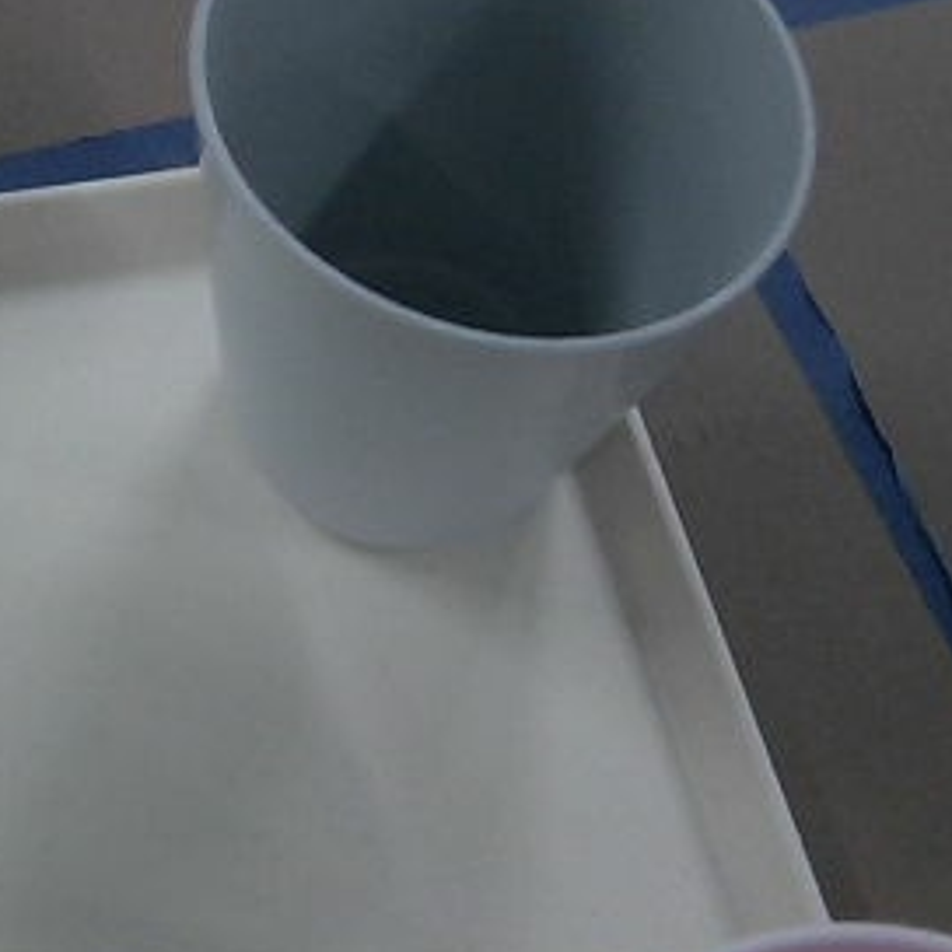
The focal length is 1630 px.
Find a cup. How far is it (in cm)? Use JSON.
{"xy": [502, 110], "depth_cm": 24.6}
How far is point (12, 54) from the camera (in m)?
0.293
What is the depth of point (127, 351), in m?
0.267
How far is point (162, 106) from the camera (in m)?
0.293
